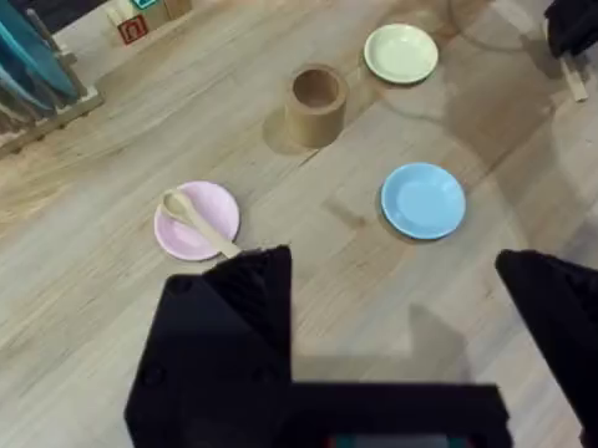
Input: What's the range from the camera to the tan container @ 317,105, in centimetres?
Output: 45.1
Input: What is the depth value of the spot at pixel 503,289, in centimetres?
Output: 41.0
Input: At what distance from the camera does the spot at pixel 145,167 appear, in centimetres?
Output: 45.3
Input: Can you tell how far the rounded wooden utensil @ 192,214 is from the camera, in centimetres?
Output: 41.5
